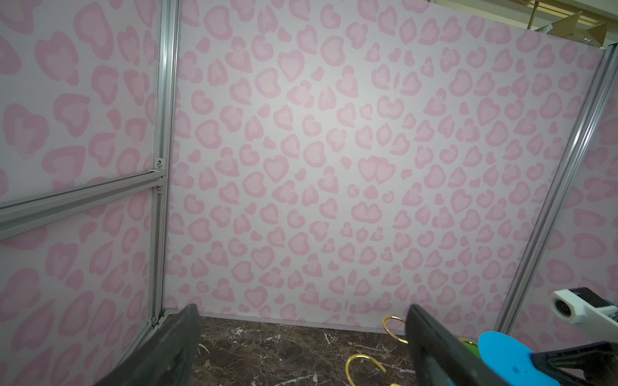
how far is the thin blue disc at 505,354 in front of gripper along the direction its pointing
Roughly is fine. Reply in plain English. Depth-wise, along the approach, the thin blue disc at 505,354 lies in front of the fingers by 10 cm.
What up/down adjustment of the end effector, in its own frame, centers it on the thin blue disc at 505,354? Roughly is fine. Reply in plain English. In the end effector's frame, the vertical correction needed to align with the thin blue disc at 505,354 is 22 cm down.
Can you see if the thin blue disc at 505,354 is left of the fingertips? No
